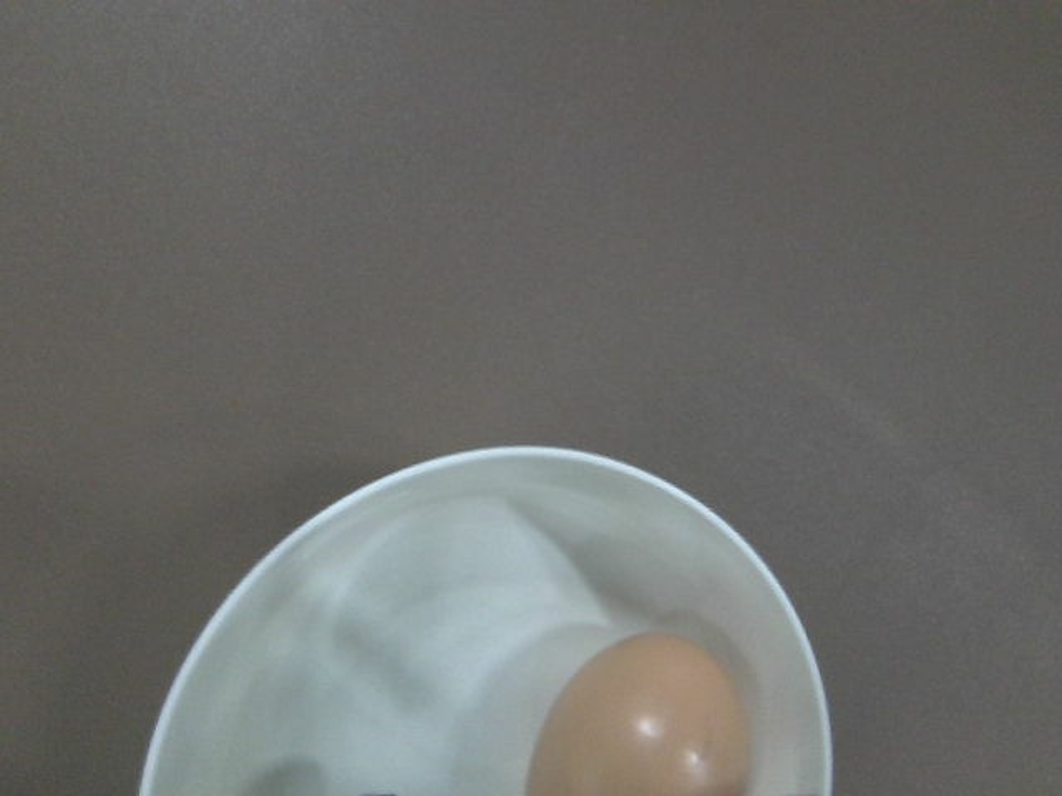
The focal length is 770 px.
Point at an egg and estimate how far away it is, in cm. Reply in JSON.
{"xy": [641, 723], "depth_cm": 14.8}
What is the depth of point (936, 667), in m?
0.196
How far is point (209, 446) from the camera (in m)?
0.168
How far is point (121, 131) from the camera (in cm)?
16.9
